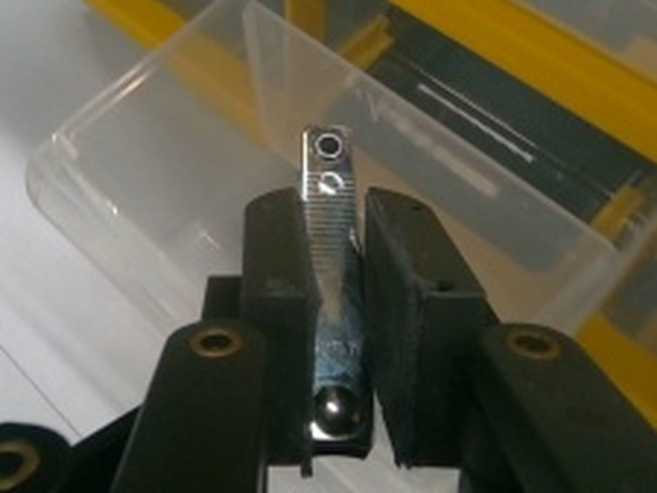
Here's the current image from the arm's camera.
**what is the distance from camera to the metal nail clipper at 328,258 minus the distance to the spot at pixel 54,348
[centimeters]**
-13.8 centimetres.

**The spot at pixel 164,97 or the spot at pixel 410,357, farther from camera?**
The spot at pixel 164,97.

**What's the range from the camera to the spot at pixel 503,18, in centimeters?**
14.6 centimetres.

